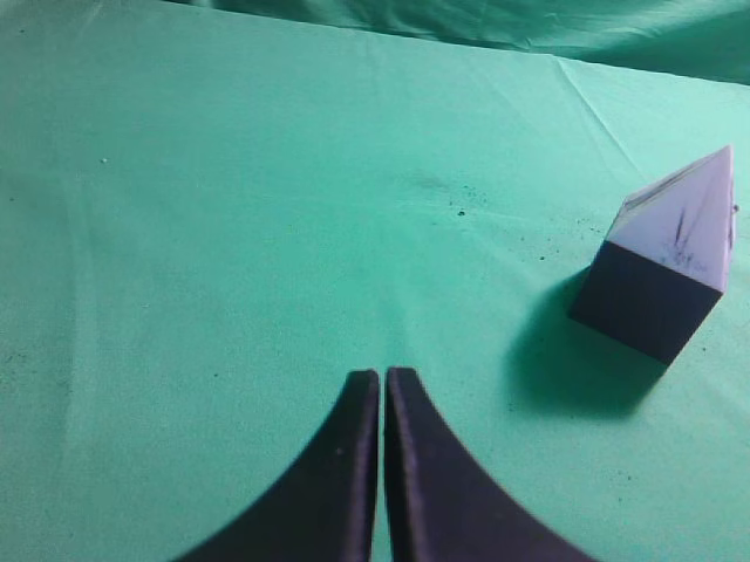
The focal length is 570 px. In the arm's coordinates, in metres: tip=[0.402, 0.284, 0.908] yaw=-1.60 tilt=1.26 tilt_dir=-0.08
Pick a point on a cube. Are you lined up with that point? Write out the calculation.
Cube: pixel (643, 300)
Going straight down, the gripper lands: below the image
Offset right in the image ≈ 0.160 m
Offset up in the image ≈ 0.161 m
Image right, in the arm's axes = (cos(yaw), sin(yaw)) = (cos(-1.60), sin(-1.60)) = (-0.029, -1.000)
Image up, in the arm's axes = (-sin(yaw), cos(yaw)) = (1.000, -0.029)
Move = offset right · image right + offset up · image up = 0.160 · (-0.029, -1.000) + 0.161 · (1.000, -0.029) = (0.156, -0.165) m
Target = tip + move = (0.402, 0.284) + (0.156, -0.165) = (0.558, 0.119) m
Length of the move = √(0.156² + (-0.165)²) = 0.227 m
Lined up (within 0.02 m)? 0.227 ≥ 0.02, so no
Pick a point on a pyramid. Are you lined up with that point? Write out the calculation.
Pyramid: pixel (686, 224)
Going straight down, the gripper lands: below the image
Offset right in the image ≈ 0.178 m
Offset up in the image ≈ 0.186 m
Image right, in the arm's axes = (cos(yaw), sin(yaw)) = (cos(-1.60), sin(-1.60)) = (-0.029, -1.000)
Image up, in the arm's axes = (-sin(yaw), cos(yaw)) = (1.000, -0.029)
Move = offset right · image right + offset up · image up = 0.178 · (-0.029, -1.000) + 0.186 · (1.000, -0.029) = (0.181, -0.183) m
Target = tip + move = (0.402, 0.284) + (0.181, -0.183) = (0.583, 0.101) m
Length of the move = √(0.181² + (-0.183)²) = 0.257 m
Lined up (within 0.02 m)? 0.257 ≥ 0.02, so no
